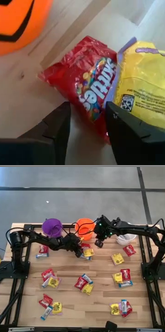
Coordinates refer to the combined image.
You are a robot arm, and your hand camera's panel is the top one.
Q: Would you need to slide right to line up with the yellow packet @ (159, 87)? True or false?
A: true
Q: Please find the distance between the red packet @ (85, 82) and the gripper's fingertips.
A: approx. 20 mm
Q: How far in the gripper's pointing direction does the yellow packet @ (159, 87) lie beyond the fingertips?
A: approx. 10 mm
